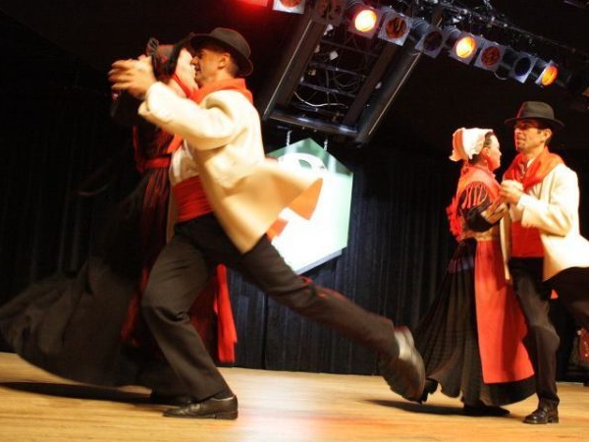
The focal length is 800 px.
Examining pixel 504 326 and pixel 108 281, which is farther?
pixel 504 326

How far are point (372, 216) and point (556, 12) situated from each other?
292 centimetres

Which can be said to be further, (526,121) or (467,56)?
(467,56)

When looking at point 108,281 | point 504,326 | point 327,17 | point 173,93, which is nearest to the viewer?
point 173,93

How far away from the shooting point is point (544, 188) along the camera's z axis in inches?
143

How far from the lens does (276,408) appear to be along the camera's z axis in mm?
3354

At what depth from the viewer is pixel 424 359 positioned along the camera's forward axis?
399 centimetres

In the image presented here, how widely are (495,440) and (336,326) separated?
651mm

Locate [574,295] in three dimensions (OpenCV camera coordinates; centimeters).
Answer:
(129, 34, 362)

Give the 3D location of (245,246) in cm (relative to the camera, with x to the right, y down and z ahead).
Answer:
(-16, 8, 260)

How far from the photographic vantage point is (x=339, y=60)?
275 inches

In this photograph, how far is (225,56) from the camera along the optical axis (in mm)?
2856

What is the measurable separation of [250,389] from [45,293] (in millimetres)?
1675

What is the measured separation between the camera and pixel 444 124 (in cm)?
811

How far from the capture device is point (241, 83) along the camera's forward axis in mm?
2805

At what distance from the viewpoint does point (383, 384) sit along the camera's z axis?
6.51 m

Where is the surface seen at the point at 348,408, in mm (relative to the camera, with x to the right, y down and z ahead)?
(247, 863, 3679)

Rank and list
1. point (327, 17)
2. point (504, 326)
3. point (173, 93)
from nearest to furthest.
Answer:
point (173, 93) < point (504, 326) < point (327, 17)

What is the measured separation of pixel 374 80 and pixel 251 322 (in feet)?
8.74

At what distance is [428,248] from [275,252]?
6.53 m

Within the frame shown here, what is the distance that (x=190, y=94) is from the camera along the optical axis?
317 centimetres

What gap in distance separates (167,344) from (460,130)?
88.2 inches
